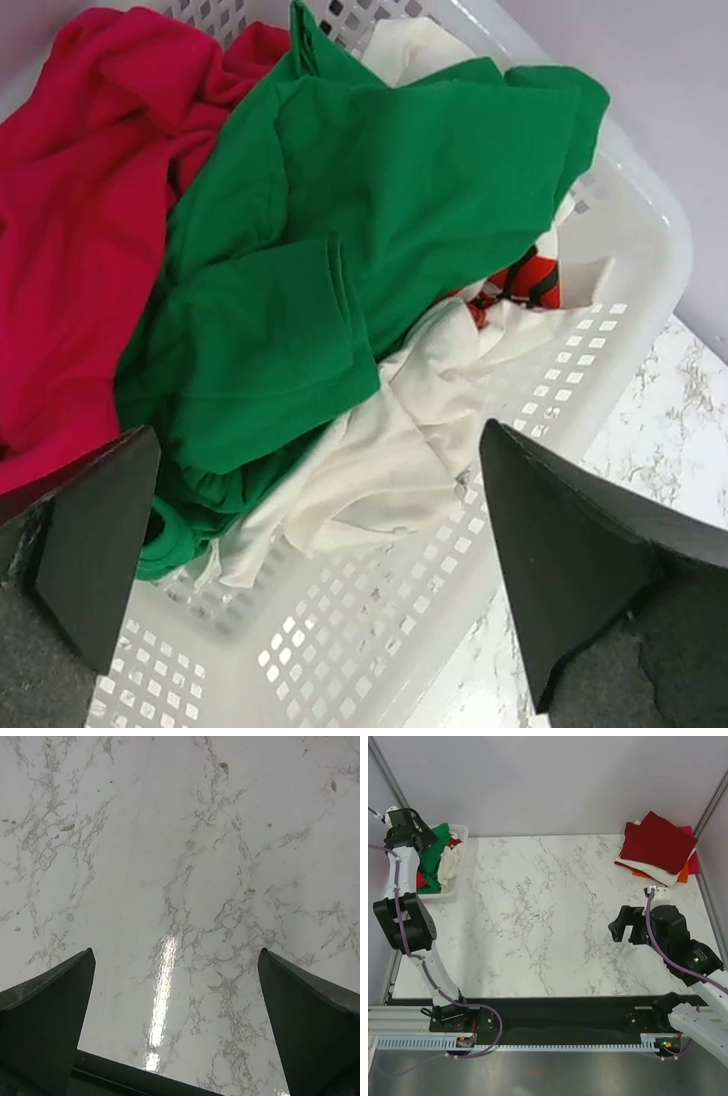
finger-to-white shirt @ (390,442) gap = 10.7 cm
distance, fingertips to the bright green t-shirt @ (360,228) = 9.6 cm
tool tip to the magenta-red shirt @ (40,258) = 12.2 cm
the white slatted basket @ (466,591) lateral side relative to the gripper = Right
the white slatted basket @ (466,591) observed depth = 24.7 cm
